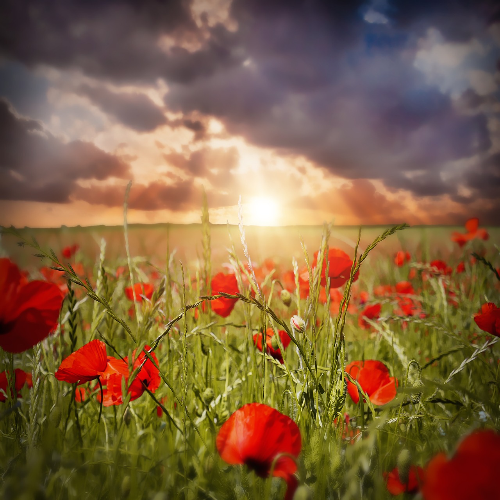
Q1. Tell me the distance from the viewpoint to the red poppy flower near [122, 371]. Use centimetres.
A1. Looks like 38.6 centimetres.

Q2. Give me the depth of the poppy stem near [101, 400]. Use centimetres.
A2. Roughly 37.9 centimetres from the viewpoint.

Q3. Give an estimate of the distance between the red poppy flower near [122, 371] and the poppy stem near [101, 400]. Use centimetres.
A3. It's about 2.9 centimetres.

